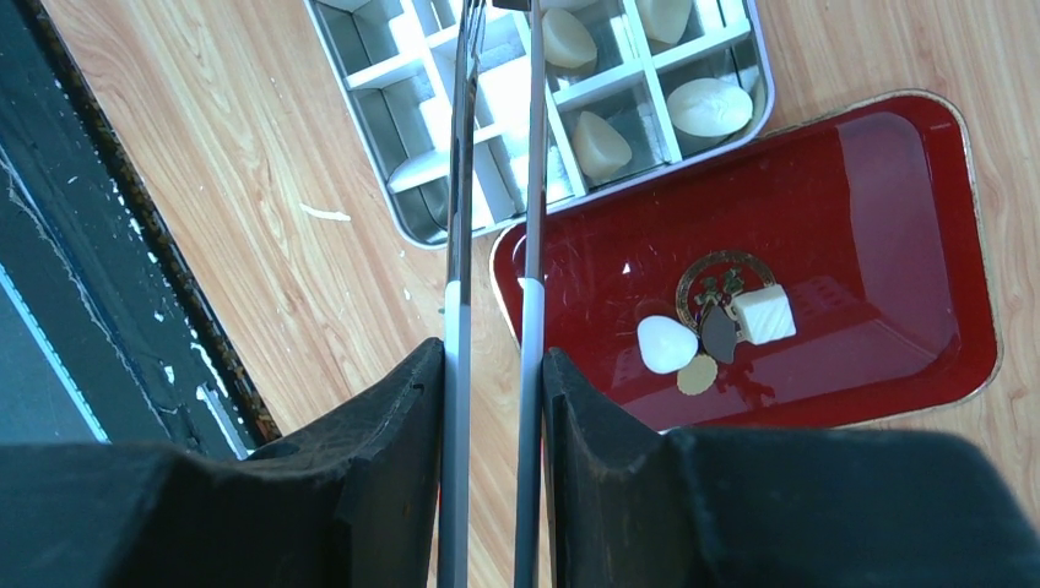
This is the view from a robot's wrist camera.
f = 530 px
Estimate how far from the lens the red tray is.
Maybe 27.6 centimetres.
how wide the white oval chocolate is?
Approximately 3.2 centimetres.
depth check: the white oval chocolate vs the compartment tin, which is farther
The farther one is the white oval chocolate.
